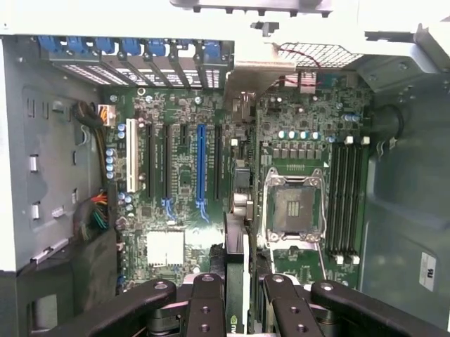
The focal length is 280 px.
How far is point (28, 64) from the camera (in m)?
0.21
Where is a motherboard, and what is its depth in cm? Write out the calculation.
Location: (181, 161)
Endpoints: (116, 185), (364, 181)
Apparent size = √((364 - 116)² + (185 - 181)²) = 248 px
True size ≈ 30.5 cm
Depth = focal length · true size / apparent size = 280 · 30.5 / 248 = 34.4 cm
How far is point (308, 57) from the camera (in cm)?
24.7
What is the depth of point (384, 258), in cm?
30.6
